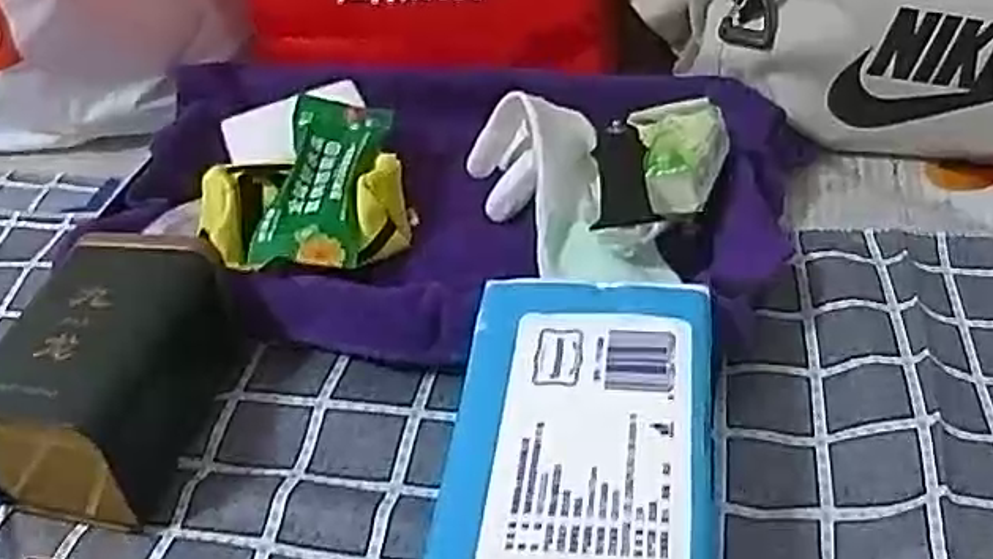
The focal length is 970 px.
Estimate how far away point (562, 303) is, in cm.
36.7
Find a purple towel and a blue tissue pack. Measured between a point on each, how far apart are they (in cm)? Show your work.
Purple towel: pixel (408, 310), depth ≈ 41.0 cm
Blue tissue pack: pixel (573, 525), depth ≈ 28.9 cm
Offset across the image ≈ 8.9 cm
Depth offset = 41.0 − 28.9 = 12.1 cm
Distance = √(offset across the image² + depth offset²) = √(8.9² + 12.1²) = 15.0 cm
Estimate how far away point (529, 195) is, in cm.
49.2
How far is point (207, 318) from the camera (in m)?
0.410
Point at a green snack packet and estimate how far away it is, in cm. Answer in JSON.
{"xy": [311, 225], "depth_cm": 45.9}
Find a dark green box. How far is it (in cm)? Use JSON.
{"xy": [82, 411], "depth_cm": 33.5}
